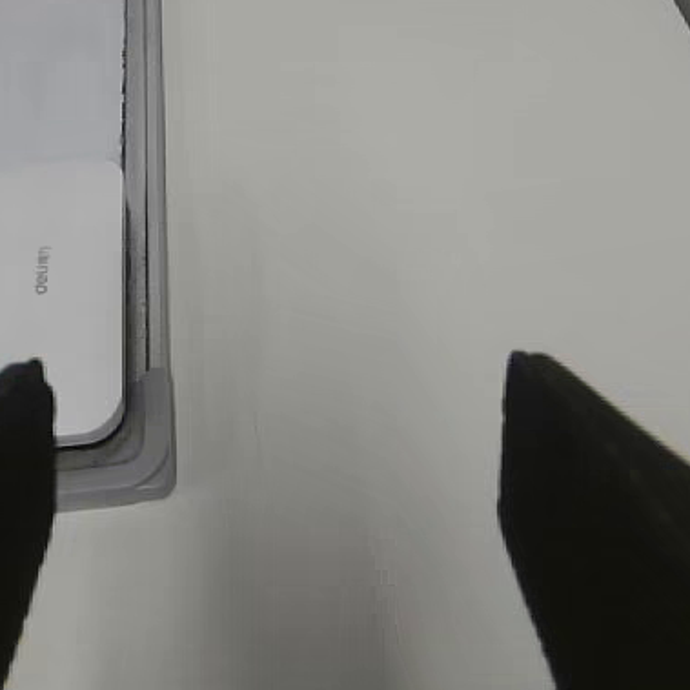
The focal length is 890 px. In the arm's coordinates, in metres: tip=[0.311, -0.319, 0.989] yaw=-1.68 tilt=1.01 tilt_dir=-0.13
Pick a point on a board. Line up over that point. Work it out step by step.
Board: pixel (44, 30)
Going straight down, the gripper lands at: (245, 663)
Gap right in the image ≈ -0.107 m
Gap up in the image ≈ 0.310 m
Image right, in the arm's axes = (cos(yaw), sin(yaw)) = (cos(-1.68), sin(-1.68)) = (-0.109, -0.994)
Image up, in the arm's axes = (-sin(yaw), cos(yaw)) = (0.994, -0.109)
Move = gap right × image right + gap up × image up = -0.107 × (-0.109, -0.994) + 0.310 × (0.994, -0.109) = (0.320, 0.073) m
Goal = tip + move = (0.311, -0.319) + (0.320, 0.073) = (0.631, -0.246) m
Distance to move = √(0.320² + 0.073²) = 0.328 m
Lined up before the move (within 0.02 m)? 0.328 ≥ 0.02, so no
